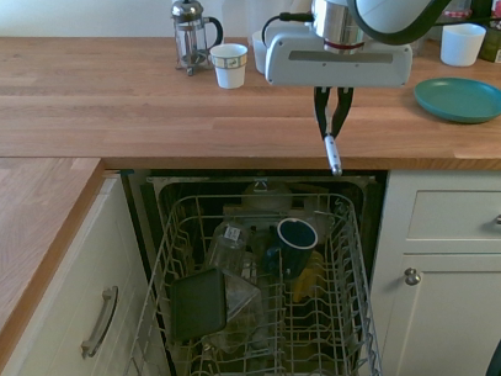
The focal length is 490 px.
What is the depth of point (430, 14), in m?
0.455
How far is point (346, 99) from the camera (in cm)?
70.4
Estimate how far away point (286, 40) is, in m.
0.629
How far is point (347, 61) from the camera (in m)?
0.656
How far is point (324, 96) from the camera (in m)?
0.700
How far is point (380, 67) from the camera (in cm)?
66.1
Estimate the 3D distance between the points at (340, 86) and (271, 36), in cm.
12.2
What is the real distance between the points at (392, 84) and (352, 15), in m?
0.212
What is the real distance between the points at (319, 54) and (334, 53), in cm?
2.0
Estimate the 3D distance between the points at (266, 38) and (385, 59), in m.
0.163
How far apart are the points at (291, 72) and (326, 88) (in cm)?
6.0
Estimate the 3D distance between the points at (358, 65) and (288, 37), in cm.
10.4
